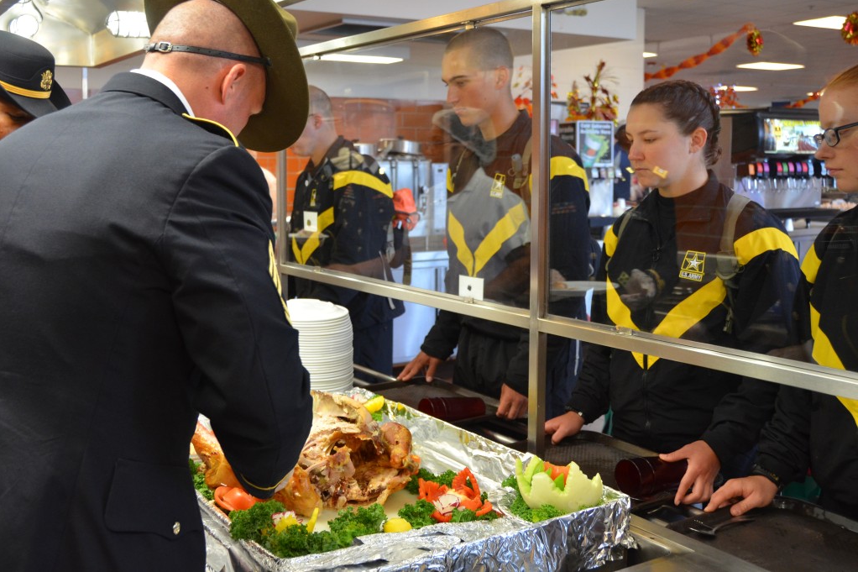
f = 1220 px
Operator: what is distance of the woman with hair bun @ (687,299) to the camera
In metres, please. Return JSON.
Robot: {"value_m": 2.33}
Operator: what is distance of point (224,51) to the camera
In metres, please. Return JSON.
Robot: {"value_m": 1.93}
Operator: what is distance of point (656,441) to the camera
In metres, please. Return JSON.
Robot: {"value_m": 2.63}
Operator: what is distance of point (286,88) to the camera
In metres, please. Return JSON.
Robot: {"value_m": 2.02}
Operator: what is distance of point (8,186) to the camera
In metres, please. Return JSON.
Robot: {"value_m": 1.80}
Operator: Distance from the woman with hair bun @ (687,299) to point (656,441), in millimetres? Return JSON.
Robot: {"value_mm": 435}
